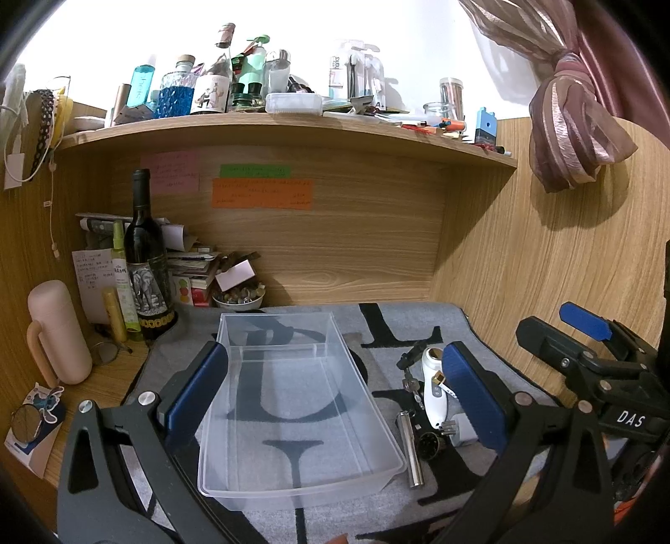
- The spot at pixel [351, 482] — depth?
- Around 14.3cm.
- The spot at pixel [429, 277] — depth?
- Around 63.8cm.
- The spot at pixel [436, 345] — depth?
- Around 43.9cm.
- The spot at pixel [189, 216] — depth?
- Around 46.9cm.
